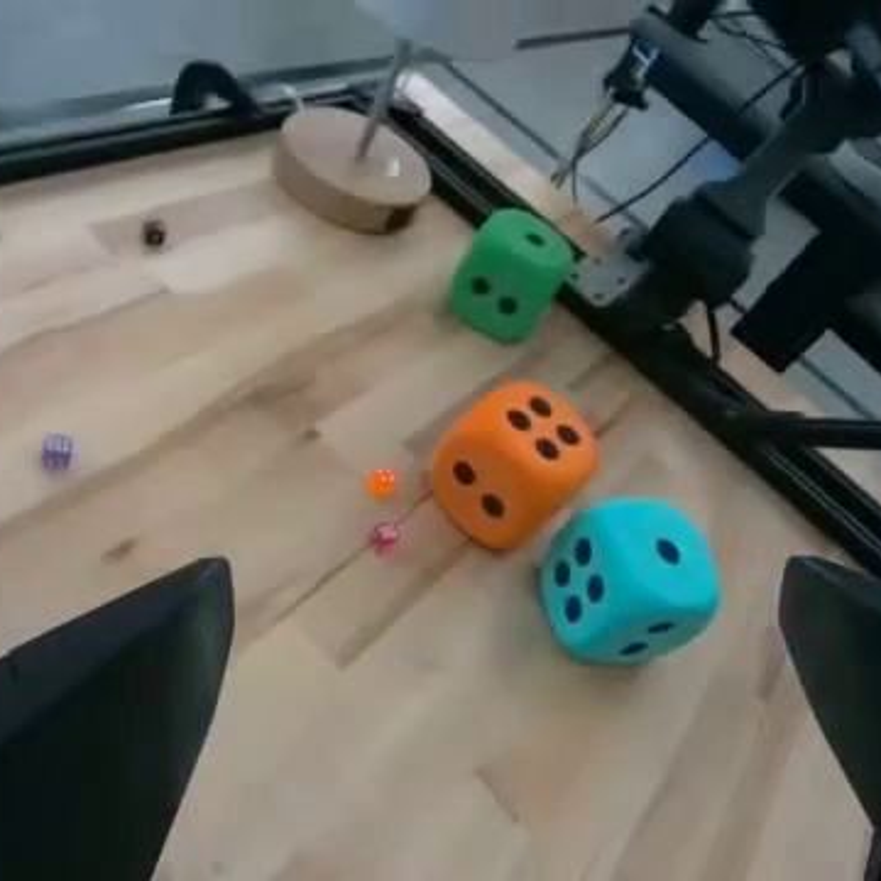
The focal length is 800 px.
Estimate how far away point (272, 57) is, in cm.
276.0
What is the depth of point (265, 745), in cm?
38.9
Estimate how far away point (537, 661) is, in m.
0.49
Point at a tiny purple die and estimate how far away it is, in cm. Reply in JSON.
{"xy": [55, 444], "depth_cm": 42.7}
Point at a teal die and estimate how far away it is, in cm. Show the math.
Position in the image: (632, 564)
Opposite edges: (546, 613), (707, 548)
Size in the image = √((707 − 546)² + (613 − 548)²) = 174 px
True size ≈ 10.8 cm
Distance = focal length × true size ÷ size in the image = 800 × 10.8 ÷ 174 = 49.7 cm
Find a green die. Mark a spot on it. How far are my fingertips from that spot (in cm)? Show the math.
Where the fingertips would meet: at (513, 586), depth ≈ 11.0 cm
Green die: at (517, 265), depth ≈ 62.9 cm
Ahead = object depth − fingertip depth = 62.9 − 11.0 = 51.9 cm
Right of the fingertips ≈ 5.1 cm
Down from the fingertips ≈ -16.3 cm
Distance = √(ahead² + right² + down²) = √(51.9² + 5.1² + (-16.3)²) = 54.6 cm
